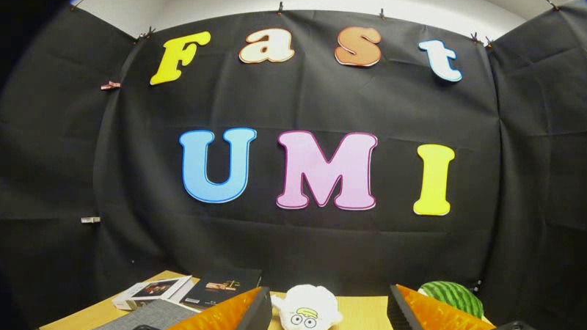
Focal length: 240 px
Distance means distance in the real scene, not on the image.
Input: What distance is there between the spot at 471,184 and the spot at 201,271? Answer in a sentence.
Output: The Euclidean distance from the spot at 471,184 to the spot at 201,271 measures 120.6 cm.
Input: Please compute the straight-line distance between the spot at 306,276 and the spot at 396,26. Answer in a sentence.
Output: The spot at 306,276 and the spot at 396,26 are 135.7 cm apart.
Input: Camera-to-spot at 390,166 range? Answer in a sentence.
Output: From the lens, the spot at 390,166 is about 83.4 cm away.
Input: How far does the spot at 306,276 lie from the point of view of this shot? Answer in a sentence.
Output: The spot at 306,276 lies at roughly 81.7 cm from the camera.
